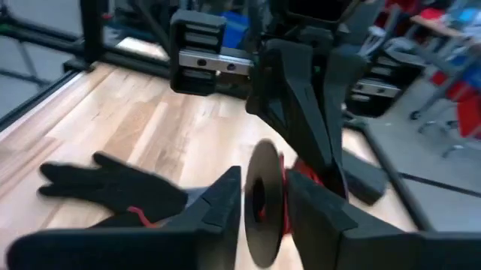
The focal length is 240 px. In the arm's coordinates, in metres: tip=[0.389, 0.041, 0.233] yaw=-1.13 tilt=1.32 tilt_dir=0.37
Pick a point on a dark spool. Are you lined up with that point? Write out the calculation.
Dark spool: at (264, 202)
Spot straight below the gripper: (246, 219)
Gap right in the picture ≈ 0.005 m
Gap up in the picture ≈ 0.002 m
Picture right, in the arm's axes = (cos(yaw), sin(yaw)) = (cos(-1.13), sin(-1.13)) = (0.427, -0.904)
Picture up, in the arm's axes = (-sin(yaw), cos(yaw)) = (0.904, 0.427)
Move = gap right · picture right + gap up · picture up = 0.005 · (0.427, -0.904) + 0.002 · (0.904, 0.427) = (0.004, -0.004) m
Goal = tip + move = (0.389, 0.041) + (0.004, -0.004) = (0.393, 0.037) m
Length of the move = √(0.004² + (-0.004)²) = 0.006 m
Lined up (within 0.02 m)? 0.006 < 0.02, so yes
